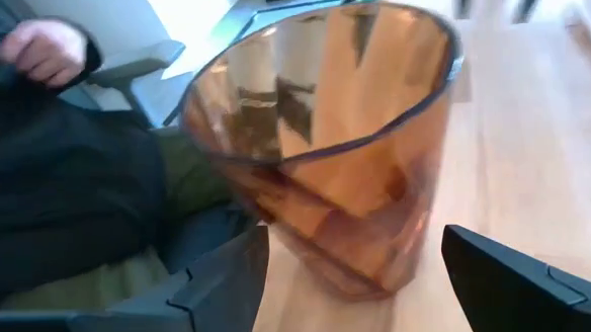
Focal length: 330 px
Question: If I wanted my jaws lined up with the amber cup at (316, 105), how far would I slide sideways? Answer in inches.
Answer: 0.7 inches to the left to line up with the amber cup at (316, 105).

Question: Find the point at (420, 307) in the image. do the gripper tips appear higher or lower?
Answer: The gripper tips are higher in the image.

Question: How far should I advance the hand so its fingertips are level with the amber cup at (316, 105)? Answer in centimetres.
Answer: I'd say 6.0 centimetres.

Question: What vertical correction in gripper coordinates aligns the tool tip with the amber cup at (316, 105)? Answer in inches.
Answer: In the gripper's own frame, the vertical correction needed to align with the amber cup at (316, 105) is 1.4 inches up.

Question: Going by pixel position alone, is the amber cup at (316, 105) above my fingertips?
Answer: Yes.

